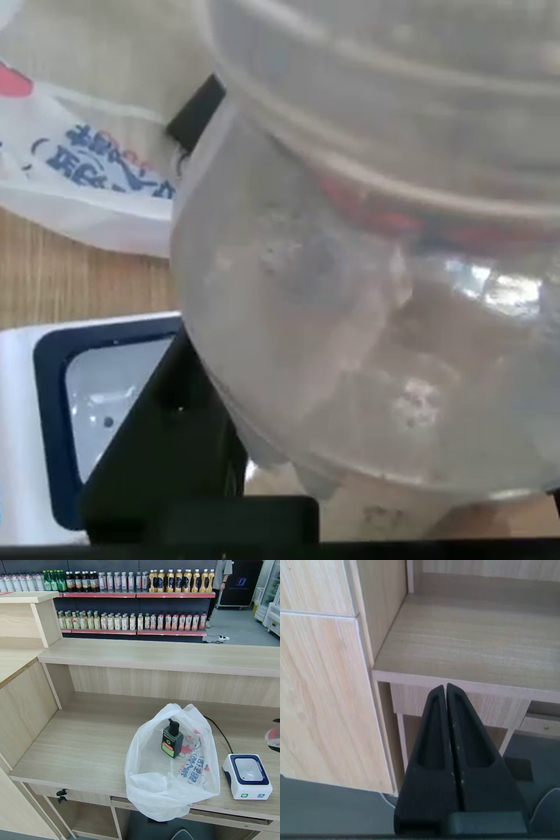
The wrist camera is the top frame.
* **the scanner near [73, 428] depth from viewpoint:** 9.1 inches.
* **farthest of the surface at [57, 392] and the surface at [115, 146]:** The surface at [115, 146].
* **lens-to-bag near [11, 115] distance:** 12.2 inches.
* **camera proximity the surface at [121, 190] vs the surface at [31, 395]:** The surface at [31, 395].
